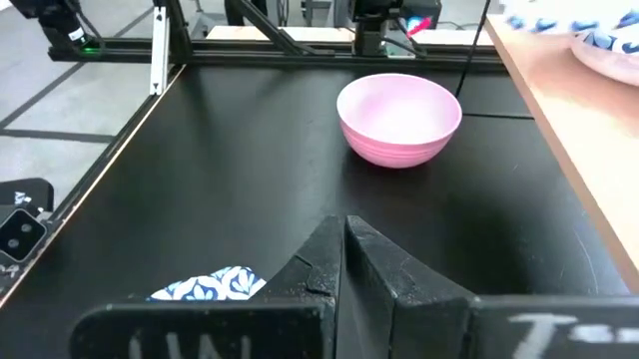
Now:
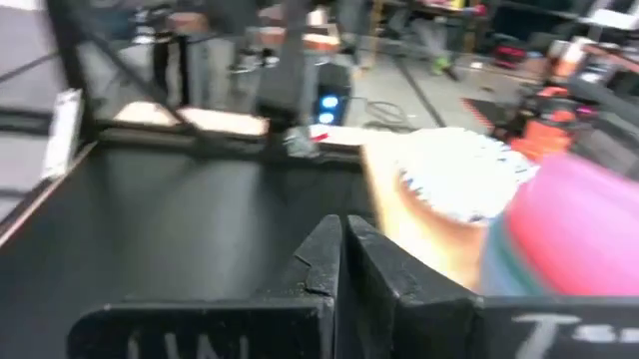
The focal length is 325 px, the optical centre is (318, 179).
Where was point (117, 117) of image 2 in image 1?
[205, 37]
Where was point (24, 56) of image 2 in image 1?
[122, 20]
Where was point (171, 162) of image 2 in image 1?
[259, 76]
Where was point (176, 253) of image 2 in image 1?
[275, 157]
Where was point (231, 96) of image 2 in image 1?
hidden
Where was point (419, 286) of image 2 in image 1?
on the gripper
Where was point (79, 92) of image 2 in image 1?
[167, 9]
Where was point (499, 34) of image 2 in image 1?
out of view
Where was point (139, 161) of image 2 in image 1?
[229, 77]
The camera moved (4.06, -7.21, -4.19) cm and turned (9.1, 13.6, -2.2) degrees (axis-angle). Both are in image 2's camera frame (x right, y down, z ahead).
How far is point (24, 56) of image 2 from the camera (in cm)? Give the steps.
In image 1: (122, 20)
Lens distortion: small
Corrected for the turn = (122, 20) rotated by (-9.1, -13.6, 2.2) degrees = (24, 47)
Shift in y = 47 - 56 = -9 px, too small to triangulate
Depth by eye ≈ 283.8 cm
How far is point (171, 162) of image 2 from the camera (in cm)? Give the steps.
In image 1: (259, 76)
Lens distortion: small
Corrected for the turn = (259, 76) rotated by (-9.1, -13.6, 2.2) degrees = (181, 122)
Shift in y = 122 - 162 = -40 px
Pixels from centre = 122 - 179 = -57 px
Depth = (focal length * move down - pixels from centre * move ahead) / shift = (325 * (-7.21) - (-57) * (-4.19)) / (-40) = (-2343.25 - 238.83) / (-40) = -2582.08 / (-40) = 64.6 cm
